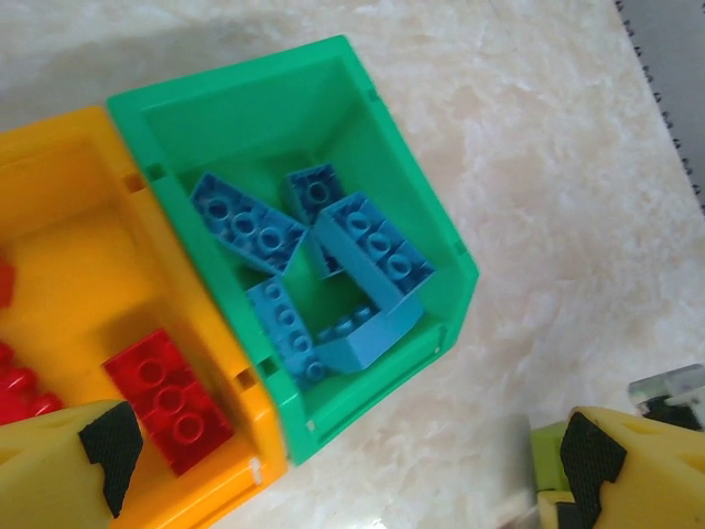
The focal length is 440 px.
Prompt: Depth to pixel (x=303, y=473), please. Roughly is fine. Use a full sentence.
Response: From the viewpoint of this photo, pixel (x=303, y=473) is 25 centimeters away.

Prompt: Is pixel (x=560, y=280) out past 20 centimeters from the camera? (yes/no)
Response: Yes.

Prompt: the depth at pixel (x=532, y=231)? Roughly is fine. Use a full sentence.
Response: In this image, the depth of pixel (x=532, y=231) is roughly 35 centimeters.

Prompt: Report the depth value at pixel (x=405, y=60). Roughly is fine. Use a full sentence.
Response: The distance between the lens and pixel (x=405, y=60) is 33 centimeters.

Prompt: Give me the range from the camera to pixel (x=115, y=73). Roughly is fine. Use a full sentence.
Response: Relative to the camera, pixel (x=115, y=73) sits at a depth of 25 centimeters.

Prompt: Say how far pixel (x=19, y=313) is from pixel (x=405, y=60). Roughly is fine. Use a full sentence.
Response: The distance separating pixel (x=19, y=313) and pixel (x=405, y=60) is roughly 30 centimeters.

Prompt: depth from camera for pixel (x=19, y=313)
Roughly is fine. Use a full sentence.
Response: Judging by eye, pixel (x=19, y=313) is 21 centimeters from the camera.

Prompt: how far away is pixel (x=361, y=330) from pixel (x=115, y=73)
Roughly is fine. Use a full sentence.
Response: The Euclidean distance from pixel (x=115, y=73) to pixel (x=361, y=330) measures 20 centimeters.

